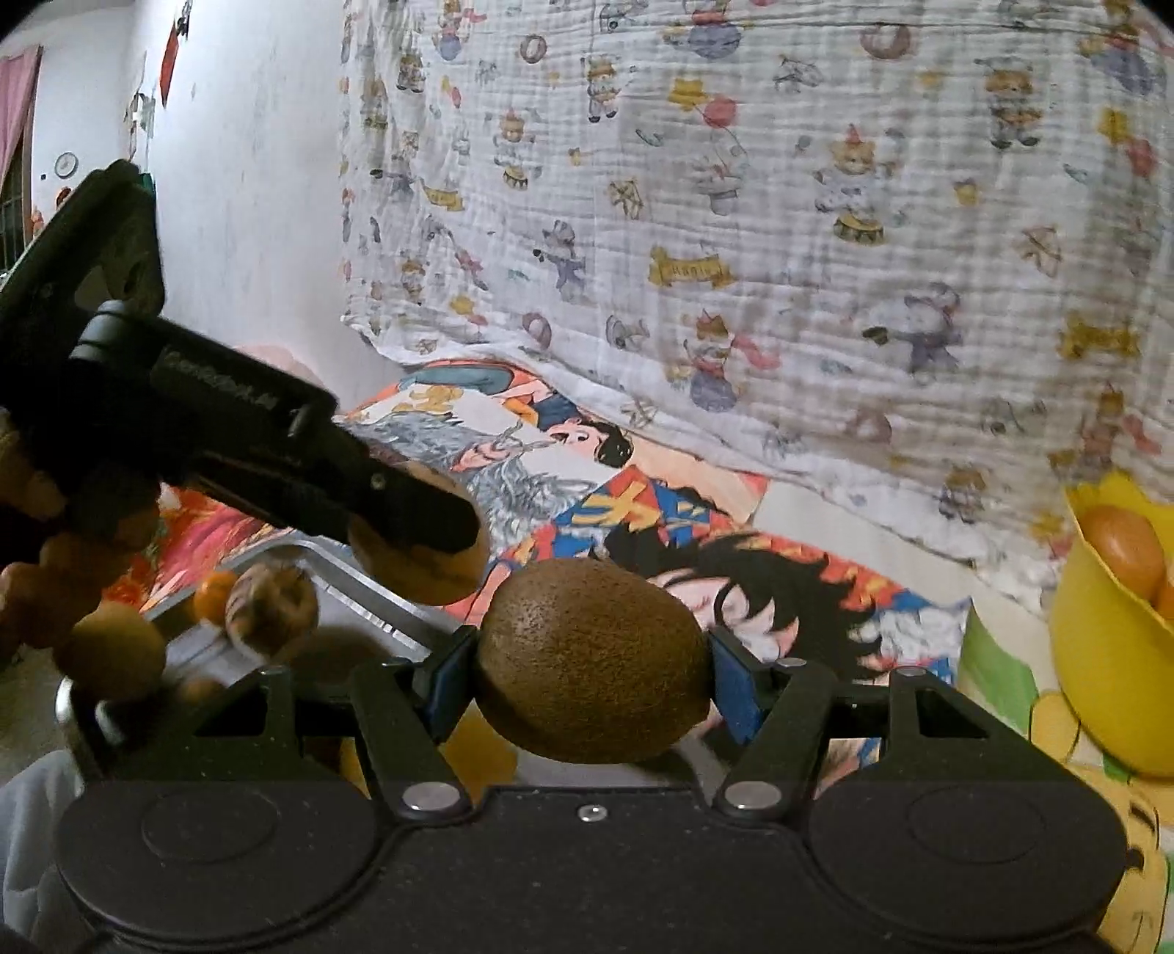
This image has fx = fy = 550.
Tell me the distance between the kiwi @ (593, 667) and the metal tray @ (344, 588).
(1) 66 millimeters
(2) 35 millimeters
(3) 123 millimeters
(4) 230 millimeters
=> (4) 230 millimeters
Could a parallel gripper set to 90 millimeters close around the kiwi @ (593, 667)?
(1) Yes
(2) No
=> (1) Yes
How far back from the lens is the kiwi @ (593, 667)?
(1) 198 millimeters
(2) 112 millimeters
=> (2) 112 millimeters
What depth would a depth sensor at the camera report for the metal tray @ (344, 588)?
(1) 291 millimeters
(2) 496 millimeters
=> (1) 291 millimeters
